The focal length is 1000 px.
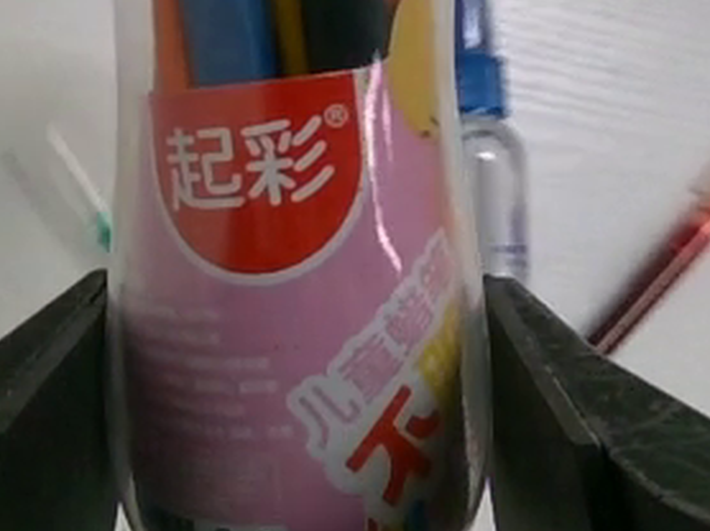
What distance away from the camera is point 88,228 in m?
0.255

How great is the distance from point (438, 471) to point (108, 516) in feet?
0.140

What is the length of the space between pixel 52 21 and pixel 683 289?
198 millimetres

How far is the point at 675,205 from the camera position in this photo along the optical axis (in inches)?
11.96

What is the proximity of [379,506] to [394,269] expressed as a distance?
0.087 ft

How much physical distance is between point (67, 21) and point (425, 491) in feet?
0.601

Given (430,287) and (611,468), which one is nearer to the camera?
(611,468)

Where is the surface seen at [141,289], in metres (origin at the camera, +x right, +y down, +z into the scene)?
(-0.023, 0.003, 0.110)

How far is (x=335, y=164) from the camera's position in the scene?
0.329 feet

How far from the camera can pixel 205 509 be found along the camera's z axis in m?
0.111

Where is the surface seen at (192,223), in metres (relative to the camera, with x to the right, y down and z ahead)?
(-0.017, -0.004, 0.103)

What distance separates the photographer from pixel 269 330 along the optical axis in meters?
0.104

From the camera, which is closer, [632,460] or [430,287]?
[632,460]

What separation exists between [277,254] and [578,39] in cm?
21.7

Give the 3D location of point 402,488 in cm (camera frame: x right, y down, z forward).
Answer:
(0.5, 2.4, 11.2)

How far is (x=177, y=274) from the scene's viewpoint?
10.6cm

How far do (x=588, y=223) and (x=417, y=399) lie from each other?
0.646 feet

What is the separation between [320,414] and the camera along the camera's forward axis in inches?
4.19

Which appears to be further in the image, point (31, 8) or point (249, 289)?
point (31, 8)

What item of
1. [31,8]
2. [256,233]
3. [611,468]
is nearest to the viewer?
[611,468]

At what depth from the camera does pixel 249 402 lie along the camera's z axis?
10.6cm

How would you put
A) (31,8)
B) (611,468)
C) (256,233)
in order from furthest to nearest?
(31,8), (256,233), (611,468)

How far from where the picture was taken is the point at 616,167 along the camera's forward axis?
298mm
